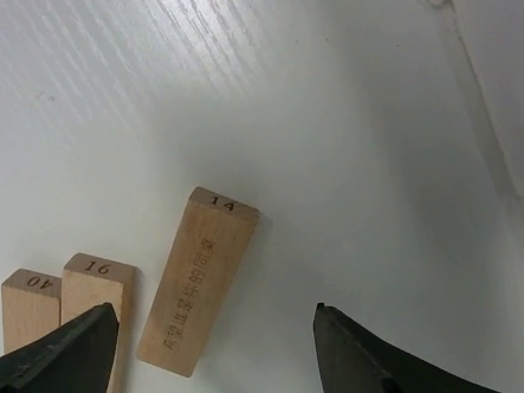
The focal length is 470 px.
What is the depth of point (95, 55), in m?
0.147
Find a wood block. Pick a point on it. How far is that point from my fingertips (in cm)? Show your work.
Where the fingertips would meet: at (212, 318), depth ≈ 14.9 cm
Wood block: at (218, 225), depth ≈ 15.7 cm
Forward = object depth - fingertip depth = 15.7 - 14.9 = 0.8 cm
Right of the fingertips ≈ 0.1 cm
Down from the fingertips ≈ -3.0 cm
Total distance = sqrt(forward^2 + right^2 + down^2) = sqrt(0.8^2 + 0.1^2 + (-3.0)^2) = 3.1 cm
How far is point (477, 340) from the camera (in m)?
0.175
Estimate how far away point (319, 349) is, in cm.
14.6
